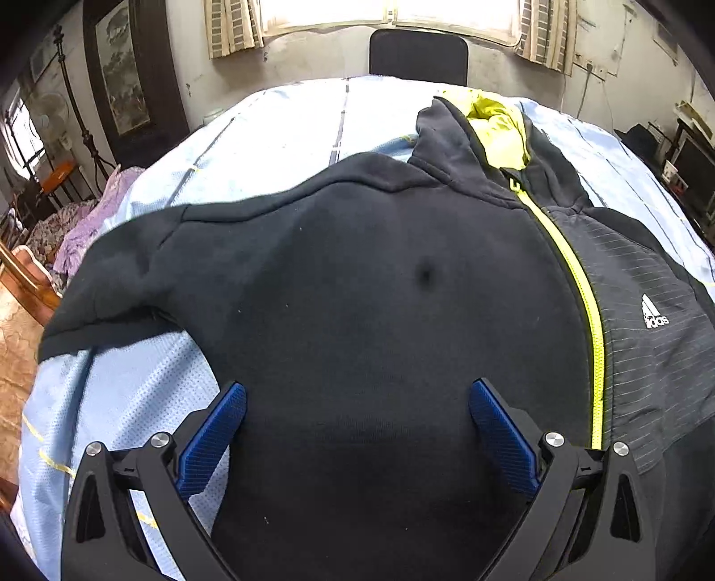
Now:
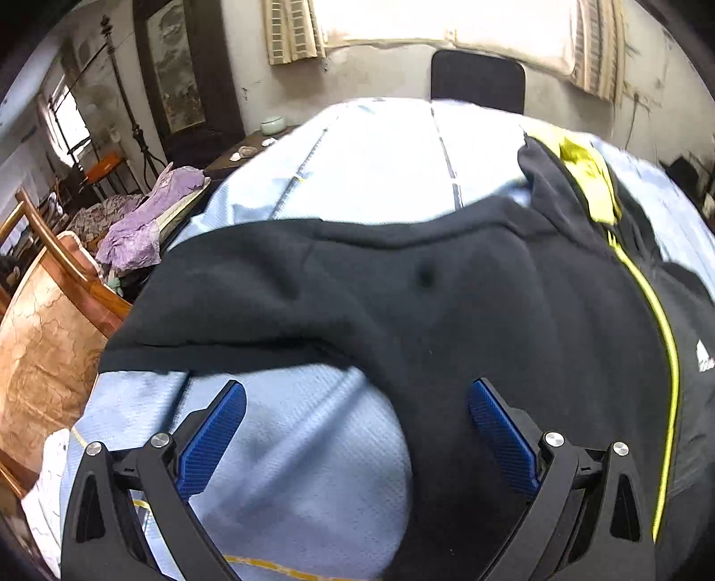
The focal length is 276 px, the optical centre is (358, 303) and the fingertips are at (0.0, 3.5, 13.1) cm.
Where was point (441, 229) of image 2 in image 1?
[290, 195]
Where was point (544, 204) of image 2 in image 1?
[426, 156]
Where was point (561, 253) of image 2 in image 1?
[436, 204]
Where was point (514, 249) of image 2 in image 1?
[367, 204]
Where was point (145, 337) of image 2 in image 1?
[63, 324]
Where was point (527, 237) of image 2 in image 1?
[393, 190]
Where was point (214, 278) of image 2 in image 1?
[104, 266]
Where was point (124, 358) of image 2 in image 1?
[52, 345]
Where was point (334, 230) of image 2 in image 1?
[198, 211]
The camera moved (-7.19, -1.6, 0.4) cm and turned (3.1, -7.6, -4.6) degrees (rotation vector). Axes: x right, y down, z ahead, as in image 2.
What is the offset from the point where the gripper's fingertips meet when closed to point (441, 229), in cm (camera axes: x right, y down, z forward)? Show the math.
Match in image 1: (290, 195)
Lens distortion: too large to triangulate
Depth: about 17.4 cm
Right of the camera: about 5.6 cm
Down from the camera: about -4.9 cm
From the fingertips = (right, down, depth) - fingertips = (5.6, -4.9, 17.4) - (0.0, 3.5, 13.1) = (5.6, -8.4, 4.3) cm
If I closed now, would that point be between the fingertips? no
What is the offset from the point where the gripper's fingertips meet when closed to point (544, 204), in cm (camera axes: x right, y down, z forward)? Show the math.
Match in image 1: (426, 156)
Lens distortion: too large to triangulate
Depth: about 18.8 cm
Right of the camera: about 16.1 cm
Down from the camera: about -8.6 cm
From the fingertips = (right, down, depth) - fingertips = (16.1, -8.6, 18.8) - (0.0, 3.5, 13.1) = (16.1, -12.1, 5.7) cm
If I closed now, would that point be between the fingertips? no
